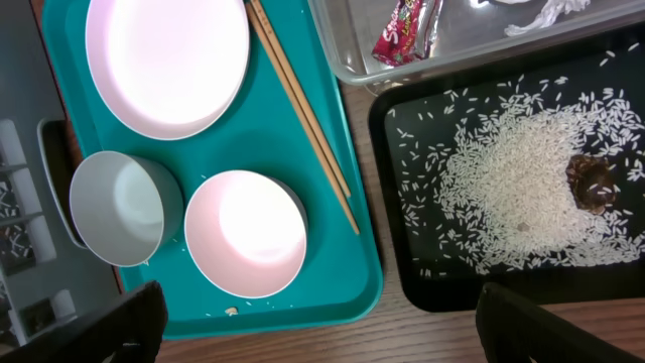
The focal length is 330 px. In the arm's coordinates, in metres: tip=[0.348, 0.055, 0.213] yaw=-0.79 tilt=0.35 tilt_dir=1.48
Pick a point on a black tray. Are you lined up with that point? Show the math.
Black tray: at (551, 285)
Spot straight below the gripper: (375, 181)
Error right in the image ≈ 0.150 m
Error up in the image ≈ -0.081 m
Image right, in the arm's axes = (cos(yaw), sin(yaw)) = (cos(-0.79), sin(-0.79)) = (0.704, -0.710)
Image up, in the arm's axes = (-sin(yaw), cos(yaw)) = (0.710, 0.704)
Move = error right · image right + error up · image up = 0.150 · (0.704, -0.710) + (-0.081) · (0.710, 0.704) = (0.048, -0.164) m
Target = tip + move = (0.348, 0.055) + (0.048, -0.164) = (0.396, -0.109) m
Distance to move = √(0.048² + (-0.164)²) = 0.171 m
Lined up (within 0.02 m)? 0.171 ≥ 0.02, so no
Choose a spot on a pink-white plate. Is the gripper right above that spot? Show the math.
Pink-white plate: at (166, 45)
Spot straight below the gripper: (375, 181)
Error right in the image ≈ -0.215 m
Error up in the image ≈ 0.131 m
Image right, in the arm's axes = (cos(yaw), sin(yaw)) = (cos(-0.79), sin(-0.79)) = (0.704, -0.710)
Image up, in the arm's axes = (-sin(yaw), cos(yaw)) = (0.710, 0.704)
Move = error right · image right + error up · image up = -0.215 · (0.704, -0.710) + 0.131 · (0.710, 0.704) = (-0.058, 0.245) m
Target = tip + move = (0.348, 0.055) + (-0.058, 0.245) = (0.290, 0.300) m
Distance to move = √((-0.058)² + 0.245²) = 0.252 m
Lined up (within 0.02 m)? 0.252 ≥ 0.02, so no
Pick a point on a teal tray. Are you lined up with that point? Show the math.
Teal tray: at (254, 140)
Spot straight below the gripper: (375, 181)
Error right in the image ≈ -0.120 m
Error up in the image ≈ 0.036 m
Image right, in the arm's axes = (cos(yaw), sin(yaw)) = (cos(-0.79), sin(-0.79)) = (0.704, -0.710)
Image up, in the arm's axes = (-sin(yaw), cos(yaw)) = (0.710, 0.704)
Move = error right · image right + error up · image up = -0.120 · (0.704, -0.710) + 0.036 · (0.710, 0.704) = (-0.059, 0.111) m
Target = tip + move = (0.348, 0.055) + (-0.059, 0.111) = (0.289, 0.166) m
Distance to move = √((-0.059)² + 0.111²) = 0.126 m
Lined up (within 0.02 m)? 0.126 ≥ 0.02, so no
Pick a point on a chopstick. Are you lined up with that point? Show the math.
Chopstick: at (254, 19)
Spot straight below the gripper: (375, 181)
Error right in the image ≈ -0.114 m
Error up in the image ≈ 0.147 m
Image right, in the arm's axes = (cos(yaw), sin(yaw)) = (cos(-0.79), sin(-0.79)) = (0.704, -0.710)
Image up, in the arm's axes = (-sin(yaw), cos(yaw)) = (0.710, 0.704)
Move = error right · image right + error up · image up = -0.114 · (0.704, -0.710) + 0.147 · (0.710, 0.704) = (0.024, 0.184) m
Target = tip + move = (0.348, 0.055) + (0.024, 0.184) = (0.372, 0.239) m
Distance to move = √(0.024² + 0.184²) = 0.186 m
Lined up (within 0.02 m)? 0.186 ≥ 0.02, so no
